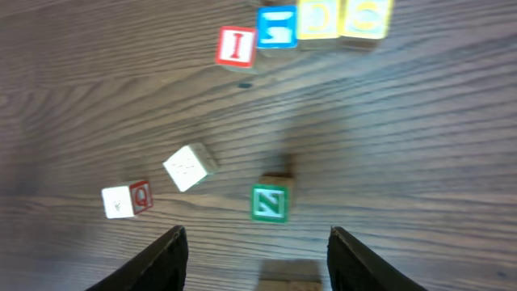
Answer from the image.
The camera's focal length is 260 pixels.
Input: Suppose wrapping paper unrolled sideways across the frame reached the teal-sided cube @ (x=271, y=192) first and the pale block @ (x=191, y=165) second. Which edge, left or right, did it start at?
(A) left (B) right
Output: B
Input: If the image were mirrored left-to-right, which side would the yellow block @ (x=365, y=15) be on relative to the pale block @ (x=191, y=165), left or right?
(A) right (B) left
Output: B
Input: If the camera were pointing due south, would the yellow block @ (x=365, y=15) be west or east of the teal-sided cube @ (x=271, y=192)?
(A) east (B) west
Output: B
